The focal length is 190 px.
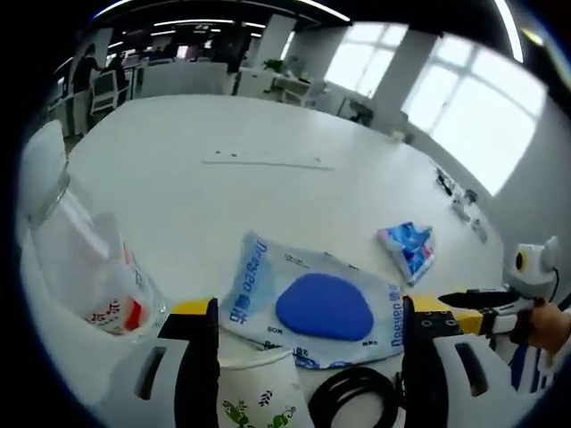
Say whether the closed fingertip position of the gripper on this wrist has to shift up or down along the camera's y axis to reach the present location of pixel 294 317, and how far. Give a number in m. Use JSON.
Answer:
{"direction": "down", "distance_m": 0.043}

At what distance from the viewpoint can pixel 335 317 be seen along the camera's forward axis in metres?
0.177

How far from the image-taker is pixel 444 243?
401 millimetres

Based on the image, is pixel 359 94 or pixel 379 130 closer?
pixel 379 130

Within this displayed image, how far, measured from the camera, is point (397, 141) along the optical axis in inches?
42.56

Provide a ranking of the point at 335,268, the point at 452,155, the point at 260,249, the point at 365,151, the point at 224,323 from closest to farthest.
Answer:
the point at 224,323, the point at 260,249, the point at 335,268, the point at 365,151, the point at 452,155

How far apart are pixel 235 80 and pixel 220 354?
116.44 inches

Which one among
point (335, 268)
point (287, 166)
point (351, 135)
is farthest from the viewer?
point (351, 135)

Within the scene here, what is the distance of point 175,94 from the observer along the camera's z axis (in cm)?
57.6

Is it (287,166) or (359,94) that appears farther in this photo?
(359,94)

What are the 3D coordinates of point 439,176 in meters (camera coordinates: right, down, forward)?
(0.810, -0.263, 0.910)

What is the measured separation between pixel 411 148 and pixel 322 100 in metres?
2.078

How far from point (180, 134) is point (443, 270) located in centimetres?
66.6

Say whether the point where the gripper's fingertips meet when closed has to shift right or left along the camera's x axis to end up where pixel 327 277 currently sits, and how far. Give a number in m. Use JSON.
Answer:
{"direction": "right", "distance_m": 0.029}

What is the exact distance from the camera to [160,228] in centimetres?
18.2

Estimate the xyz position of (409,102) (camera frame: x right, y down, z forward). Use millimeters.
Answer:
(1476, -1654, 2007)

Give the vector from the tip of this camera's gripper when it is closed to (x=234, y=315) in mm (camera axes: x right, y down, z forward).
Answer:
(-60, 34, 21)

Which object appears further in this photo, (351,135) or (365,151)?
(351,135)

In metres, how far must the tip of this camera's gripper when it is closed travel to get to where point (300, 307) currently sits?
0.061

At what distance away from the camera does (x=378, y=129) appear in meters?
1.171

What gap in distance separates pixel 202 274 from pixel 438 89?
9.629 feet

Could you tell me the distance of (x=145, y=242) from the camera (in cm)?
16.2

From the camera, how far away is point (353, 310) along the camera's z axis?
19.0 centimetres

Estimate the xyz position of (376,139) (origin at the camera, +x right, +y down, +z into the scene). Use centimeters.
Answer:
(39.0, -43.4, 90.8)

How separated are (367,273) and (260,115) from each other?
584 mm

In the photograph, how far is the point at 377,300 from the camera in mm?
211

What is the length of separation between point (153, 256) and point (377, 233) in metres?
0.335
